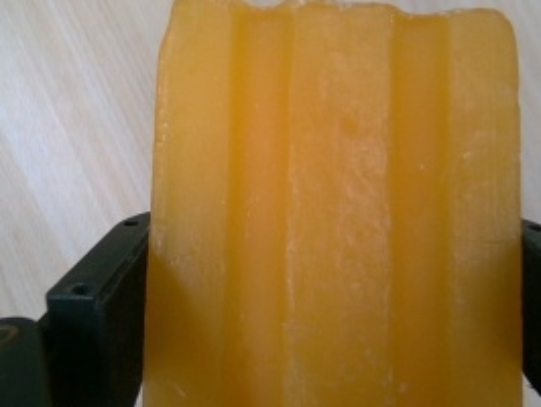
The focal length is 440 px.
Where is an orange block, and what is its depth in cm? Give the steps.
Position in the image: (334, 235)
Endpoints: (151, 221), (519, 221)
Apparent size = 519 - 151 = 368 px
Real size ≈ 6.3 cm
Depth = focal length * real size / apparent size = 440 * 6.3 / 368 = 7.5 cm
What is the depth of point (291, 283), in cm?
7.4
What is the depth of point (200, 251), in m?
0.074
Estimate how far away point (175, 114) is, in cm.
7.6
